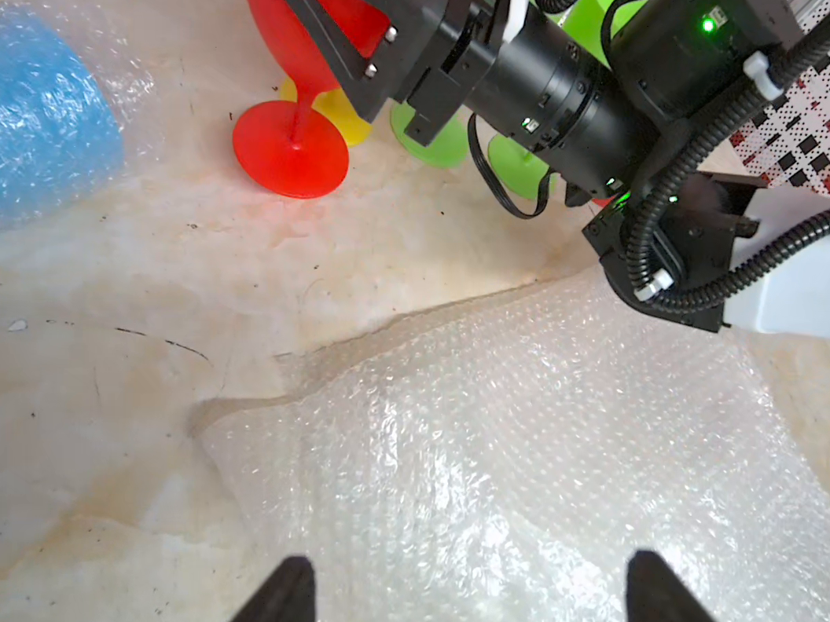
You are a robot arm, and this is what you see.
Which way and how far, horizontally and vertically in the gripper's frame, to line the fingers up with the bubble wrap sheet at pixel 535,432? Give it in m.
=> right by 0.047 m, down by 0.161 m
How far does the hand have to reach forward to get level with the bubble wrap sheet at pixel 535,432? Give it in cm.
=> 21.6 cm
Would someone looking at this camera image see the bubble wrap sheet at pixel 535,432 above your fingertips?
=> yes
